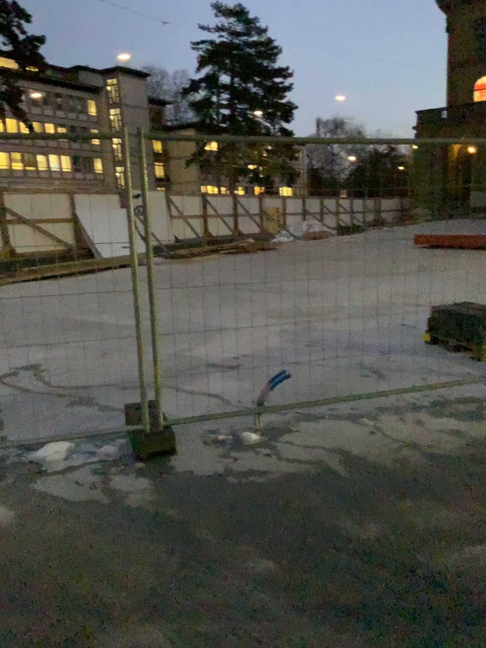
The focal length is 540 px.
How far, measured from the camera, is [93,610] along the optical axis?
2.10m

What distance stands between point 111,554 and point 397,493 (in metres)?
1.49

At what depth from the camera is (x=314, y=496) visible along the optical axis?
2.86 meters

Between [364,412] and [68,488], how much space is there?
2144 millimetres

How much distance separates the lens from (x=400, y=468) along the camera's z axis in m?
3.13

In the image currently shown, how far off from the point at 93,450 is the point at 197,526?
3.47 ft

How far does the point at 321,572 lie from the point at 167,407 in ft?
6.63

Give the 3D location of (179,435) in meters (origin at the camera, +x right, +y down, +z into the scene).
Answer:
(-0.42, 0.81, 3.65)

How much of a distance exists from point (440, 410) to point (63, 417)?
271cm

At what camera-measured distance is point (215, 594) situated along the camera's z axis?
217 centimetres

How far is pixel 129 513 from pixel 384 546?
127cm

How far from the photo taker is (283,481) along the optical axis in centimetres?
303

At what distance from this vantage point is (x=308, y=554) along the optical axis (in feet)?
7.85

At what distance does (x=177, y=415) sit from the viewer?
3969mm

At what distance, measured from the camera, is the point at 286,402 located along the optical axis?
422 cm

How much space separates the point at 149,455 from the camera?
3.34 m

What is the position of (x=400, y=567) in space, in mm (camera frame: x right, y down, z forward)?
(675, 1069, 2289)

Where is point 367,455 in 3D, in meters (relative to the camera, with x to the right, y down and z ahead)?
(0.77, 0.86, 3.31)
